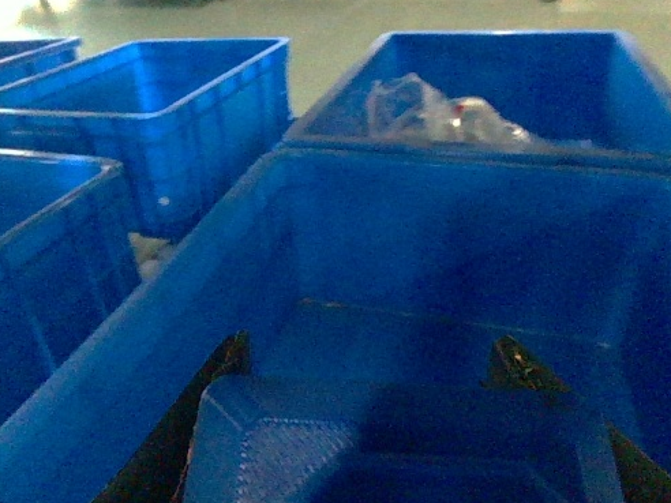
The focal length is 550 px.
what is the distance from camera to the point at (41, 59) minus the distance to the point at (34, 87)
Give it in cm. 17.2 cm farther.
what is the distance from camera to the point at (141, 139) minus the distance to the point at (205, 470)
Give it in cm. 53.4 cm farther.
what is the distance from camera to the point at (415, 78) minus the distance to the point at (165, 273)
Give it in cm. 37.6 cm farther.
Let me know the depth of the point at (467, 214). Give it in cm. 45.5 cm, roughly.
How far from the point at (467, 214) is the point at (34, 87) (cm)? Close to 64.9 cm.
